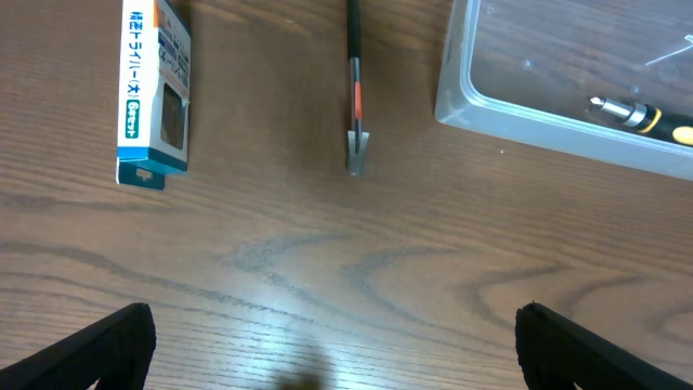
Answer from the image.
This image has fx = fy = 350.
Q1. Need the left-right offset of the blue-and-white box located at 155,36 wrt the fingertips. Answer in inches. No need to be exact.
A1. That's 5 in left.

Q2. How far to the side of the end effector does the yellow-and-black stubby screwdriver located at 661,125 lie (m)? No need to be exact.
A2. Roughly 0.31 m right.

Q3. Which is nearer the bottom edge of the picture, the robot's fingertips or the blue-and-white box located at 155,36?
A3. The robot's fingertips are closer to the bottom edge than the blue-and-white box located at 155,36.

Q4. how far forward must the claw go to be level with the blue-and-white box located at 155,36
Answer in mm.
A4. It's 202 mm.

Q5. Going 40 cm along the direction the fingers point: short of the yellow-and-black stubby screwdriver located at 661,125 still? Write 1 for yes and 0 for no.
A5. 0

